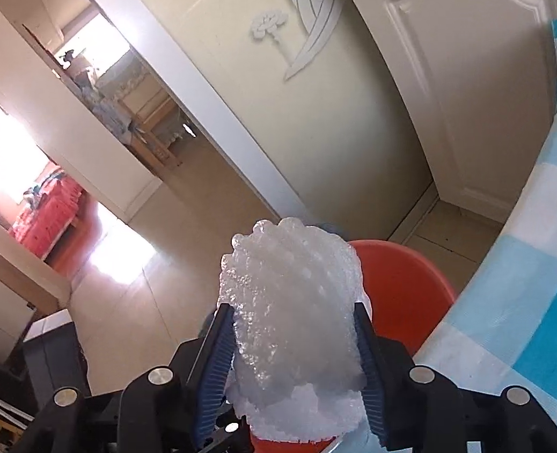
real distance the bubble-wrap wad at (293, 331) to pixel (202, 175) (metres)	1.993
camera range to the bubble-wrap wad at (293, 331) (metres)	0.106
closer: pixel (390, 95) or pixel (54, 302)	pixel (390, 95)
